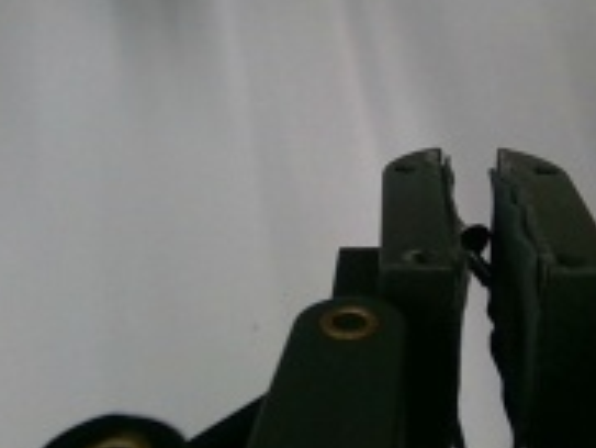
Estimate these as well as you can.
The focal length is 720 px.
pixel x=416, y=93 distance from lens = 26 cm.
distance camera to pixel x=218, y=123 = 28 cm.
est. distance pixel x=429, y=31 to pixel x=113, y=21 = 14 cm.
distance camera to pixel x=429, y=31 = 27 cm.
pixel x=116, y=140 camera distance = 29 cm.
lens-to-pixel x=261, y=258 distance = 26 cm.
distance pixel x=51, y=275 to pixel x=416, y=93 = 15 cm.
